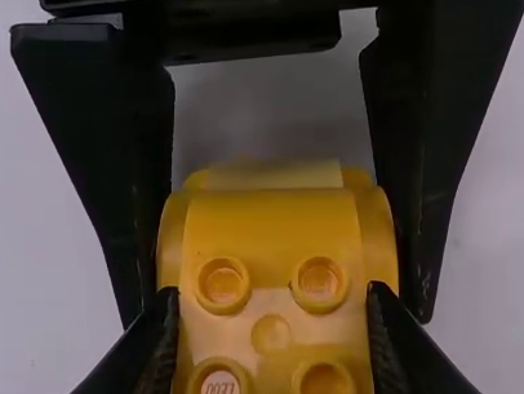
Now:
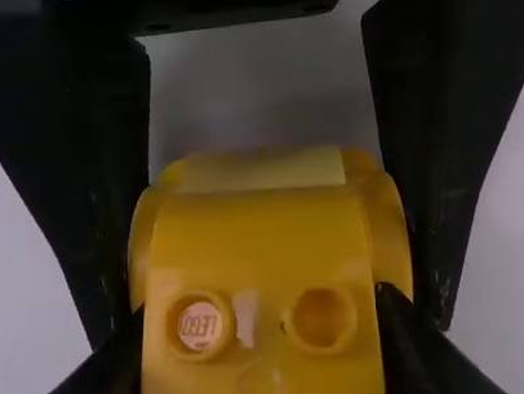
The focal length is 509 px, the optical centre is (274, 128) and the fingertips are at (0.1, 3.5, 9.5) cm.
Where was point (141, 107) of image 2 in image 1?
[167, 126]
